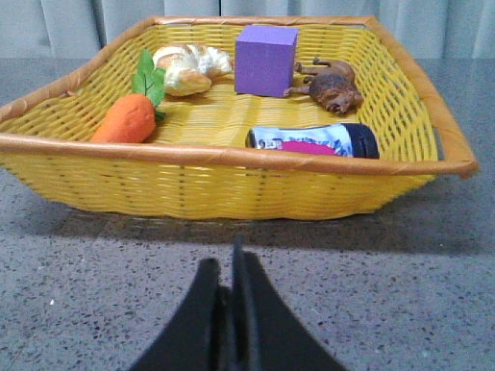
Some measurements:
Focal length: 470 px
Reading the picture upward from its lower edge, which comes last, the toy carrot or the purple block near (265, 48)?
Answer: the purple block
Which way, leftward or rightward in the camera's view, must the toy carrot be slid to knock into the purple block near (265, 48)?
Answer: rightward
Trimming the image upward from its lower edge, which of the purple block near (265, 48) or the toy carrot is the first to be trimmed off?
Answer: the toy carrot
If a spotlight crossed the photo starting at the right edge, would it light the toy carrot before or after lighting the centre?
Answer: after
